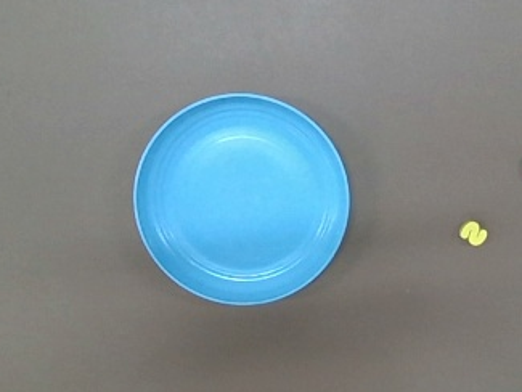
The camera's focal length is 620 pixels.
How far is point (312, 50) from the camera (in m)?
0.576
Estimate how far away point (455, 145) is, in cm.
59.4
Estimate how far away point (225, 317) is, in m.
0.619
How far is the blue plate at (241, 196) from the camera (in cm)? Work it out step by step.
True span ≈ 19.7 cm
Opposite edges: (165, 123), (316, 274)
Span in the image = √((316 − 165)² + (274 − 123)²) = 214 px
Distance from the camera = focal length × true span / span in the image = 620 × 19.7 / 214 = 57.1 cm
